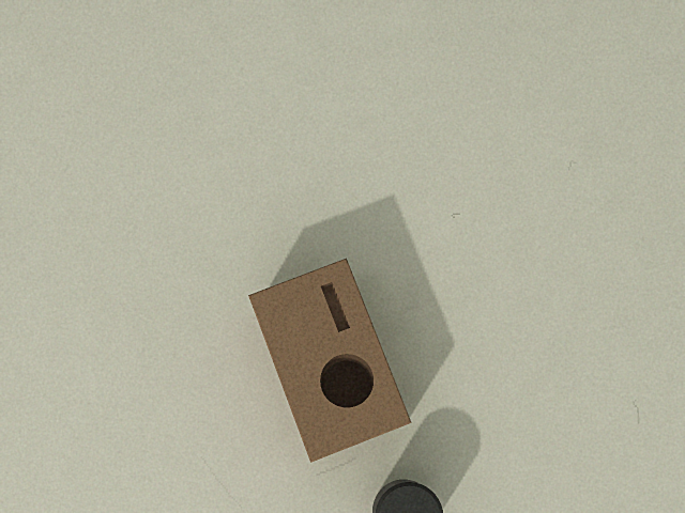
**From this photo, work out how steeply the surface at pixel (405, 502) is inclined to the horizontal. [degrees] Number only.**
0

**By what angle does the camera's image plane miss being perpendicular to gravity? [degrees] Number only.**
11

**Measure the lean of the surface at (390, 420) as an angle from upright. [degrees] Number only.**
90

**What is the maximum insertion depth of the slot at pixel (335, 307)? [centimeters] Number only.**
0.5

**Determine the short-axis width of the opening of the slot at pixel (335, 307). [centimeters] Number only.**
0.5

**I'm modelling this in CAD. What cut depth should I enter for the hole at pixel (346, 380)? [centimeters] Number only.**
2.9

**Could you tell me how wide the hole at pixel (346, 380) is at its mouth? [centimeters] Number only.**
2.0

